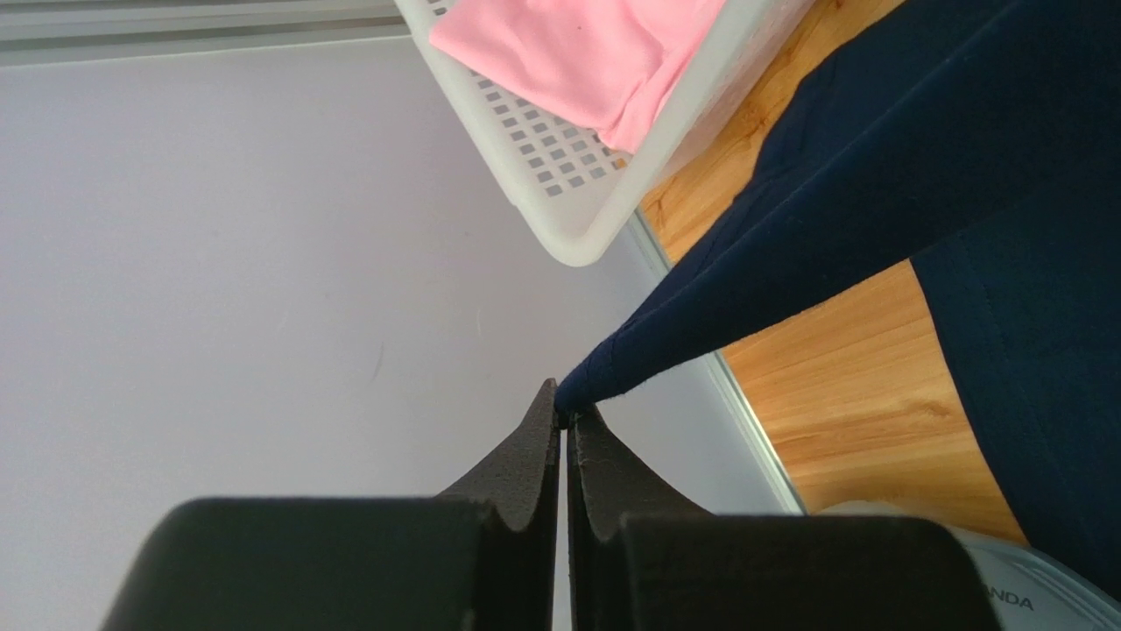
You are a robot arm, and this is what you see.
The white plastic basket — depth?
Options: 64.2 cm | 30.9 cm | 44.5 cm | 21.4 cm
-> 30.9 cm
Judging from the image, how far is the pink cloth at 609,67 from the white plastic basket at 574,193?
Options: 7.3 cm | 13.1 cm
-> 7.3 cm
